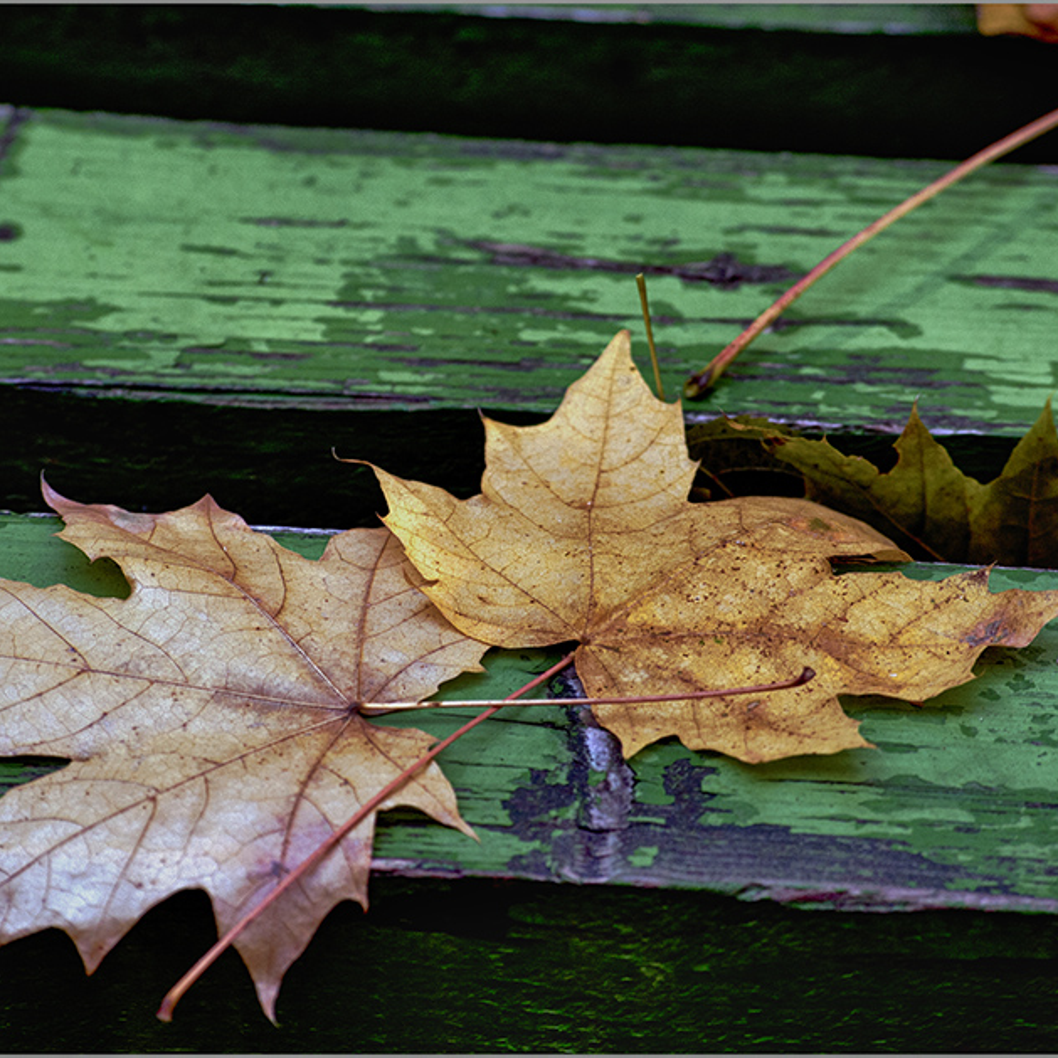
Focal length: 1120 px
Input: what depth is the surface at (636, 515) at
Reply in plain English.
Output: 9.7 in, roughly.
Input: How far is the surface at (835, 597) from me, looking through this camera? Reply in plain English.
Output: I'd say 9.2 in.
Input: What distance is there between the pale brown maple leaf seen at (688, 579) and the surface at (76, 325)? Reply in plain English.
Output: It comes to 7.3 in.
Input: Which is closer: the surface at (490, 846), the surface at (76, 325)? Reply in plain English.
Output: Looks like the surface at (490, 846).
Input: What depth would a depth sensor at the camera report for the pale brown maple leaf seen at (688, 579)? Reply in plain English.
Output: I'd estimate 9.4 in.
